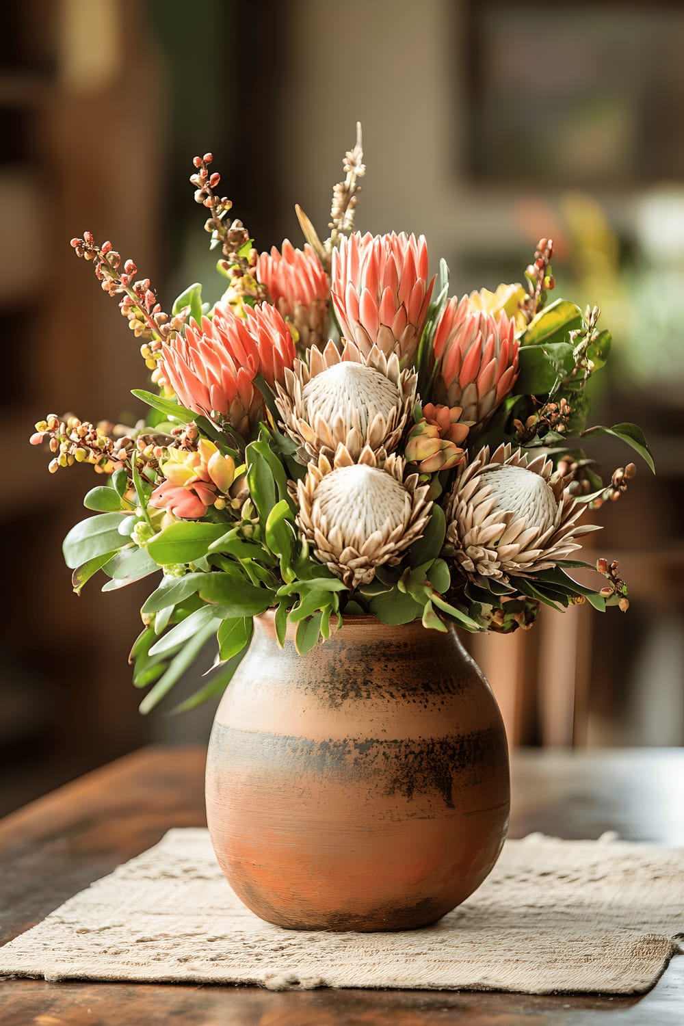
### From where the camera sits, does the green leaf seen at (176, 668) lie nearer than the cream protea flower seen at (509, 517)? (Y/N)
N

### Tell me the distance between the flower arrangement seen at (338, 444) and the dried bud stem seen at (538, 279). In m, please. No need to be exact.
Roughly 0.24 metres

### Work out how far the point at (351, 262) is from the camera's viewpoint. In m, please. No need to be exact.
Roughly 1.20 metres

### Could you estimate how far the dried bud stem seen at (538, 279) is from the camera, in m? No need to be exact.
Roughly 1.30 metres

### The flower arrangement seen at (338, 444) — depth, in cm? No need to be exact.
Roughly 115 centimetres

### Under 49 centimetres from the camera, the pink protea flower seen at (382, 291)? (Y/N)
N

